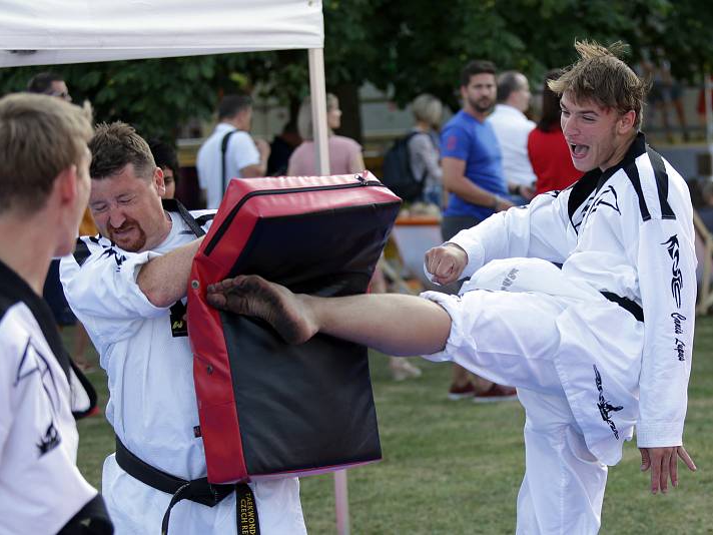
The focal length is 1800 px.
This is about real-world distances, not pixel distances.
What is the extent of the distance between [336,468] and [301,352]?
332 mm

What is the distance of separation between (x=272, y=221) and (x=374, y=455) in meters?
0.86

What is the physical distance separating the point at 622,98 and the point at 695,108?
28432mm

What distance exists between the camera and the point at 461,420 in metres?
11.5

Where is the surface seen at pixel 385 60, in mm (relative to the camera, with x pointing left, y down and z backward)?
(-377, -2734, -23775)

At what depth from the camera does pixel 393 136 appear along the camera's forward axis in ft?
116

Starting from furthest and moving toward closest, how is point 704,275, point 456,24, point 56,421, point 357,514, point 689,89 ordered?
point 689,89, point 456,24, point 704,275, point 357,514, point 56,421

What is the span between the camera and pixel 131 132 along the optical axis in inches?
200

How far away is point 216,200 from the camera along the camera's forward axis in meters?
13.1

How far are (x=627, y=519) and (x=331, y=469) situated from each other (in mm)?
3824

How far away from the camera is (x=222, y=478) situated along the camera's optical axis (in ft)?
15.4

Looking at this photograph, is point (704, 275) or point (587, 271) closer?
point (587, 271)

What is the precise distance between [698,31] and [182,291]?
2128 centimetres

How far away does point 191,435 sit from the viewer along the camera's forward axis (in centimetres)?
498

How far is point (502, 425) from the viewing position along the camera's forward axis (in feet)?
36.8

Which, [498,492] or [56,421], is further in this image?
[498,492]

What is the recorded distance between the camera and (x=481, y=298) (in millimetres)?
5395

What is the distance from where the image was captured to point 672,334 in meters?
5.30

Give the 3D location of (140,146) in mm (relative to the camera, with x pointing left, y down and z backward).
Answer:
(603, -337, -5024)

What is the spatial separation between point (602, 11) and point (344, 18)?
352cm

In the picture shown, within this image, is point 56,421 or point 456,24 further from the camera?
point 456,24

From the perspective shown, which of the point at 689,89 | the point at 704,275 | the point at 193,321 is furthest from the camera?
the point at 689,89

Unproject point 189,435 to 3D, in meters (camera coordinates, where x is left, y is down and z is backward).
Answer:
(0.46, 0.47, -4.98)
